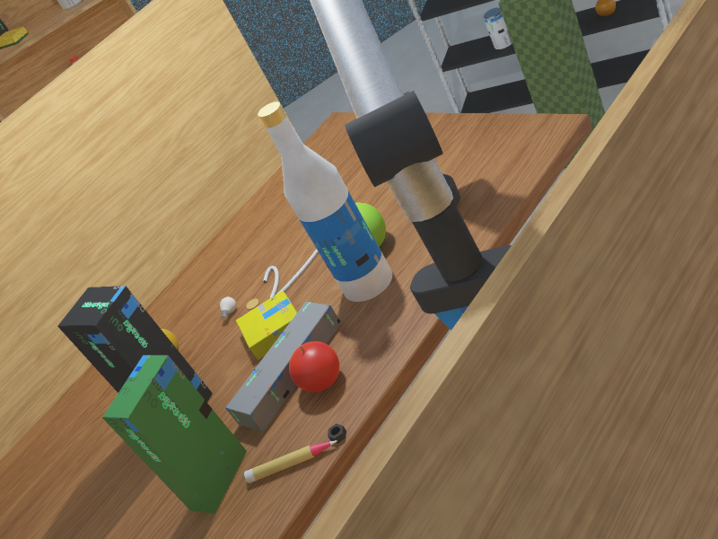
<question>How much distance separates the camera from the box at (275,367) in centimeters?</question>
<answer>around 108.7 cm</answer>
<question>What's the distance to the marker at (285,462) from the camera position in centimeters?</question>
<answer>around 98.9 cm</answer>
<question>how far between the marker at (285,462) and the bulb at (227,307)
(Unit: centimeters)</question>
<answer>around 34.8 cm</answer>
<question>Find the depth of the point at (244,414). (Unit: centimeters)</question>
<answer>around 105.0 cm</answer>
